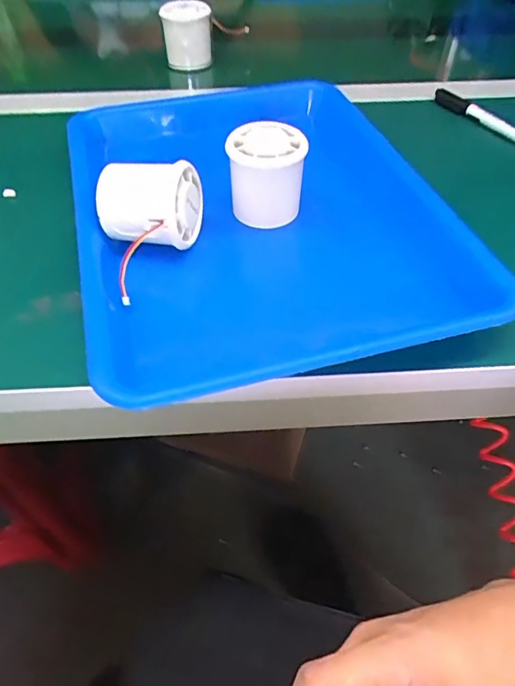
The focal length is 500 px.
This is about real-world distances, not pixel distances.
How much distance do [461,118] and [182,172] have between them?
317 mm

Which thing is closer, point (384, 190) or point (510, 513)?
point (384, 190)

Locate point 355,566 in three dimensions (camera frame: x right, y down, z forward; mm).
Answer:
(182, 416, 927)

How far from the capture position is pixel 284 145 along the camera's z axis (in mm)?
343

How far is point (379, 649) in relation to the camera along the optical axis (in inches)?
9.84

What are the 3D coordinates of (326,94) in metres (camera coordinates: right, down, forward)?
(0.066, -0.237, 0.476)

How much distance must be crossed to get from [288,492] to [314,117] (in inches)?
26.84

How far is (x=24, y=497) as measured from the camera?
800mm

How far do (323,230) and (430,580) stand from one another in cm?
77.0

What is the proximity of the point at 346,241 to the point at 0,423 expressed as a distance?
0.269 meters

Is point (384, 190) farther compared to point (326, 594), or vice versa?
point (326, 594)

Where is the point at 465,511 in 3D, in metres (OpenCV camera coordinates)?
(0.380, 0.306, 0.908)

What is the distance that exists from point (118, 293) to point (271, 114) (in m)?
0.265

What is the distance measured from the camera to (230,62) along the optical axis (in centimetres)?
63.4

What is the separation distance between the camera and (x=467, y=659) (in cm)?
24.9

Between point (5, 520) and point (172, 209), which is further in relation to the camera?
point (5, 520)

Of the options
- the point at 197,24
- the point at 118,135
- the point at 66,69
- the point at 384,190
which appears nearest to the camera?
the point at 384,190

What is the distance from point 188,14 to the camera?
54.8cm

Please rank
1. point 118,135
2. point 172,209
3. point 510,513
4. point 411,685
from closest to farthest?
point 411,685 → point 172,209 → point 118,135 → point 510,513

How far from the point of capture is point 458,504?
2.996 feet

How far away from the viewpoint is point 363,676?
0.788ft

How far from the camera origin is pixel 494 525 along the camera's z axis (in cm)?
89.2

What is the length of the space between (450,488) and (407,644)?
730mm
